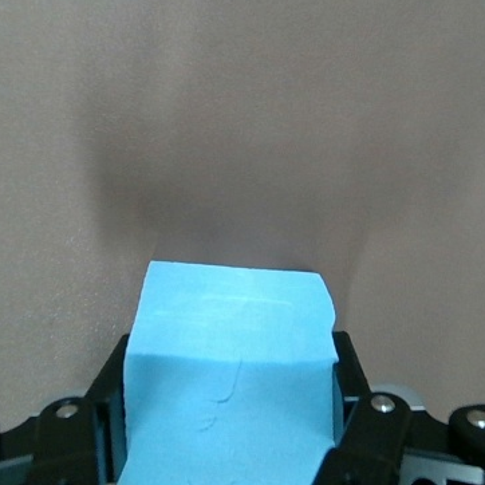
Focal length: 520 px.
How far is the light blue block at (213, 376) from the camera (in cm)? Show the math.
Physical size ≈ 5.1 cm
Edge pixels: (123, 373), (332, 380)
Size in the image = √((332 − 123)² + (380 − 373)²) = 209 px
Distance = focal length × physical size ÷ size in the image = 520 × 5.1 ÷ 209 = 12.7 cm
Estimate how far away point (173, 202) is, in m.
0.176
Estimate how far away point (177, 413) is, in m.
0.121
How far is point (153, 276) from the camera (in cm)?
16.3
